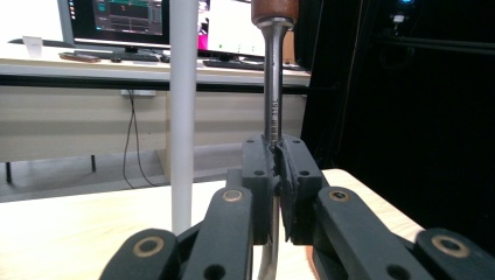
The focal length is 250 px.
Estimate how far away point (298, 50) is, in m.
2.008
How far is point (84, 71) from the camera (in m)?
1.140
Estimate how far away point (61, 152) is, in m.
1.283
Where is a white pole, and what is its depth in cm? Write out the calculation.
Position in the image: (185, 130)
Edges: (170, 117), (193, 117)
Apparent size = 193 − 170 = 23 px
Real size ≈ 1.7 cm
Distance from the camera = focal length × real size ÷ apparent size = 250 × 1.7 ÷ 23 = 18.5 cm
